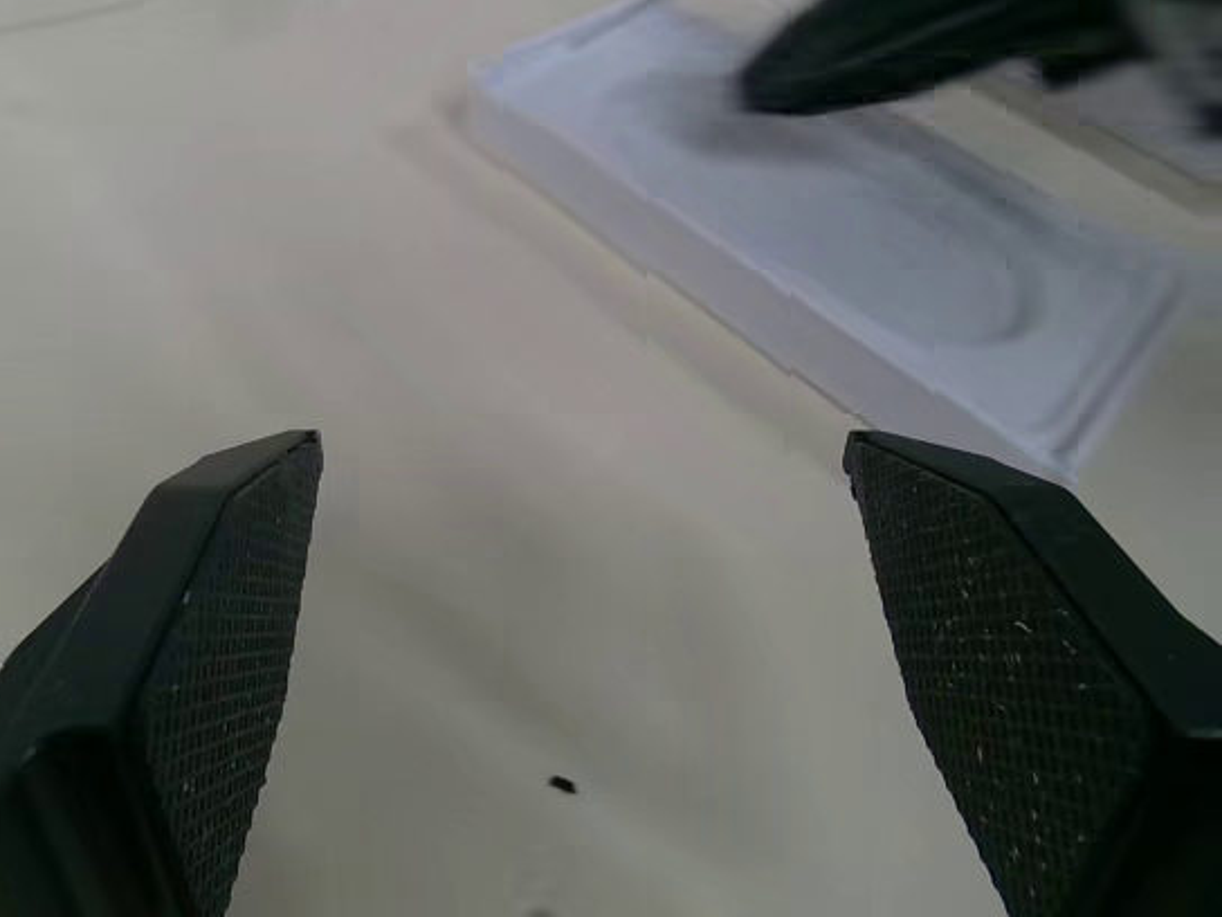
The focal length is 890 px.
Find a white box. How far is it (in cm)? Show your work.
Location: (560, 122)
Opposite edges: (508, 51), (1124, 399)
Size in the image = √((1124 - 508)² + (399 - 51)²) = 708 px
True size ≈ 18.7 cm
Distance = focal length × true size / size in the image = 890 × 18.7 / 708 = 23.5 cm
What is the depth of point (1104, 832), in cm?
6.0
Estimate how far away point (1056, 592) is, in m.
0.066
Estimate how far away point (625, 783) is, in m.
0.134
